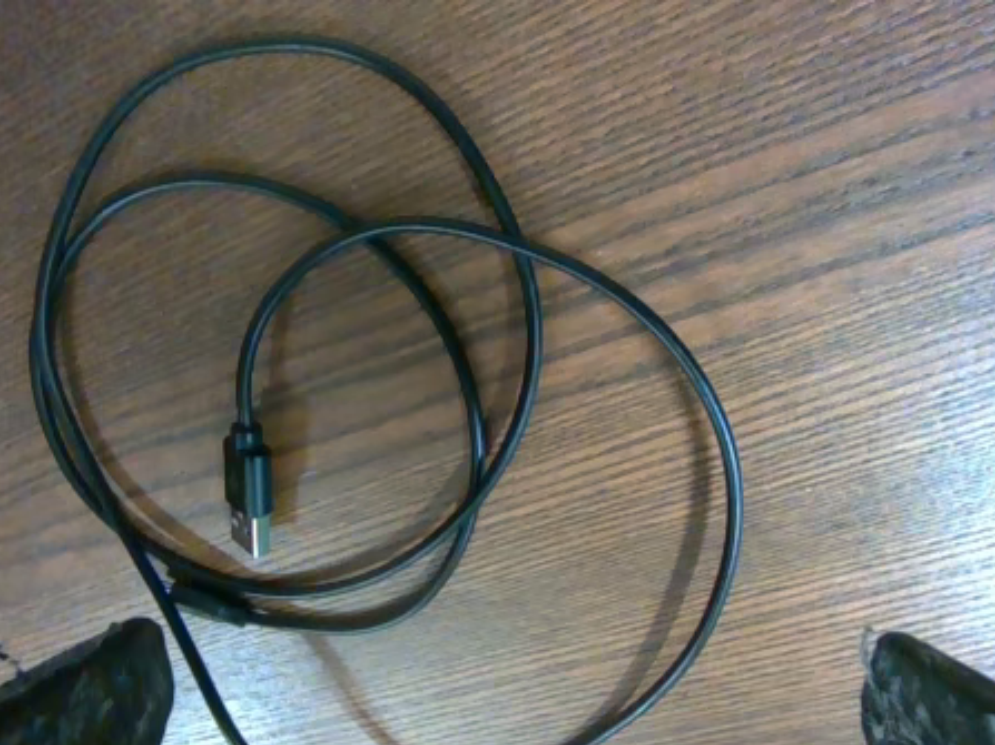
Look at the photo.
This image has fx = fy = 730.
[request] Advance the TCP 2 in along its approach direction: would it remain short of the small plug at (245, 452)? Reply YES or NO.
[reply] YES
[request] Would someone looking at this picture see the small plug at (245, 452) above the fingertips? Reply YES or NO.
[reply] YES
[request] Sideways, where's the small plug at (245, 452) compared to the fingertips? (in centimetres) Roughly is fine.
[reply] 7 cm to the left
